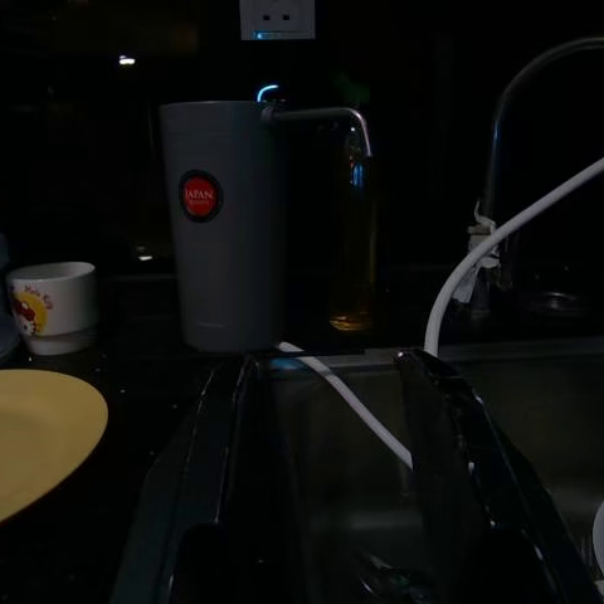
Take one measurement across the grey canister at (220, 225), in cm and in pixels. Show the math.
Physical size ≈ 11.0 cm
Edges: (172, 230), (284, 220)
Size in the image = √((284 - 172)² + (230 - 220)²) = 112 px
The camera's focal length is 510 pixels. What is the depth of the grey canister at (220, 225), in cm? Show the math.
Depth = focal length · physical size / size in the image = 510 · 11.0 / 112 = 50.1 cm
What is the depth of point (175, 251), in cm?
52.1
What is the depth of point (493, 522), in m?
0.065
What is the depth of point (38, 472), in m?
0.314
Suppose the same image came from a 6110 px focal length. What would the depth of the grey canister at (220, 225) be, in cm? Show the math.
Depth = focal length · physical size / size in the image = 6110 · 11.0 / 112 = 600.1 cm
